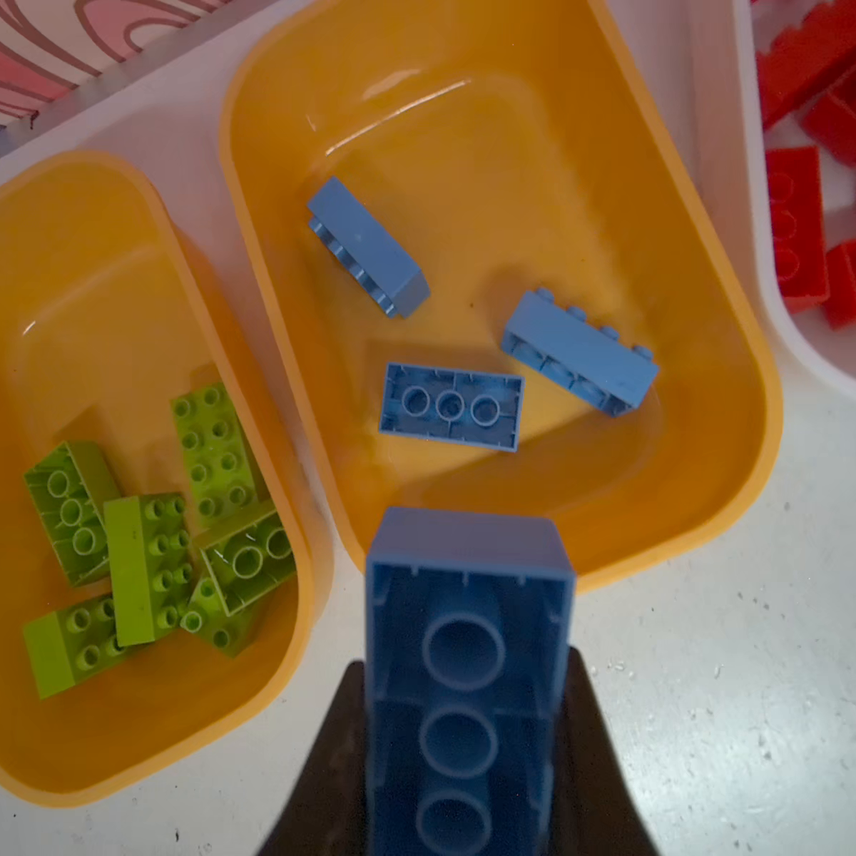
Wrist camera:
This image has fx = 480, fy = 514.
If you widened the canvas to add room next to the lime green lego at <70, 483> on the side away from the chunky blue studded plastic brick at <579, 354>, which edge would you extend, left or right?
1. left
2. right
=> 1.
In a mirror-image copy of the picture, is the lime green lego at <70, 483> farther right than the chunky blue studded plastic brick at <579, 354>?
1. yes
2. no
=> 1.
With one ping from a sonar on the camera, would it pick up the echo off the chunky blue studded plastic brick at <579, 354> before the one off the blue lego at <470, 578>?
1. yes
2. no
=> 2.
A graduated filter darkens the photo progressively toward its top edge. Which of the chunky blue studded plastic brick at <579, 354> or the blue lego at <470, 578> gets darkened more?
1. the blue lego
2. the chunky blue studded plastic brick
=> 2.
